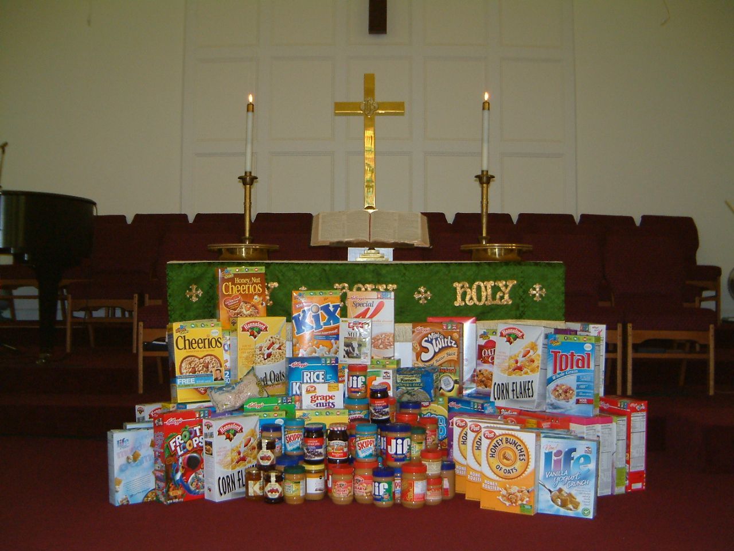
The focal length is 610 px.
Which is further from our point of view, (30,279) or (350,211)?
(30,279)

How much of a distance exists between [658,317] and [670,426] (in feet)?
2.70

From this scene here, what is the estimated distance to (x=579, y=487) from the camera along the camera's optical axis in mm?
2072

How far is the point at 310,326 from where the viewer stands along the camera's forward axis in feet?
8.23

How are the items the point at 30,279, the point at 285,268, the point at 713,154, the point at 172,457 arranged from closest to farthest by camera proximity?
the point at 172,457 → the point at 285,268 → the point at 30,279 → the point at 713,154

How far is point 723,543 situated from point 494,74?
5.84 meters

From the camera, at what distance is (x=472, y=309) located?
263cm

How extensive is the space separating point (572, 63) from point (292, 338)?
5.59 m

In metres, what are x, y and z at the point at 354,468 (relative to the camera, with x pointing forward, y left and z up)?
(2.20, 0.04, -0.69)

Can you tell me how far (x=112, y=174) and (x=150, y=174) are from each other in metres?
0.44

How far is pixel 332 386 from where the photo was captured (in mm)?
2395

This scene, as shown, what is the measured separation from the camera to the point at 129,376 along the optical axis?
3623 millimetres

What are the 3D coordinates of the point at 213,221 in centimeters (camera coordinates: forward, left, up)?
(567, 142, 50)

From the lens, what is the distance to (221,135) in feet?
22.4

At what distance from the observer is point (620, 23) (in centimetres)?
684

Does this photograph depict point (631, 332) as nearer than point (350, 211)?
No

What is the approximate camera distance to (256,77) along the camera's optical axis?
6.87 metres

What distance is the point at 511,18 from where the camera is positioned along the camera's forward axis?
270 inches

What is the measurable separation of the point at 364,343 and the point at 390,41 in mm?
5257

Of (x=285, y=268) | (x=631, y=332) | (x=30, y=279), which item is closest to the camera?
(x=285, y=268)

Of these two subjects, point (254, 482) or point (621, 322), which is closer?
point (254, 482)

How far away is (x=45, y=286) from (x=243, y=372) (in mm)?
1884

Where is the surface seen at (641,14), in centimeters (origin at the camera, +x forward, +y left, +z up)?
(685, -307, 292)
